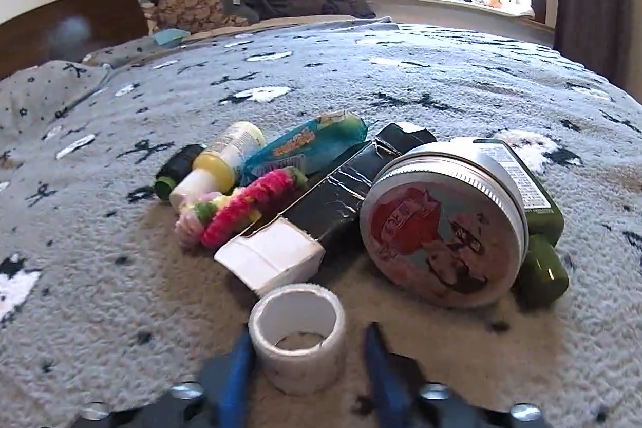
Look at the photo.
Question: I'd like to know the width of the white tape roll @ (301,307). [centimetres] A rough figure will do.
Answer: ~3 centimetres

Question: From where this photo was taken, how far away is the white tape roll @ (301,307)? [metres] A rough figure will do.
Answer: ~0.12 metres

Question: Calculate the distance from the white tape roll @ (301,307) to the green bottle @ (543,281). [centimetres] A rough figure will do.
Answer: ~10 centimetres

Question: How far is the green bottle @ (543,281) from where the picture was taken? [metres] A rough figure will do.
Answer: ~0.10 metres

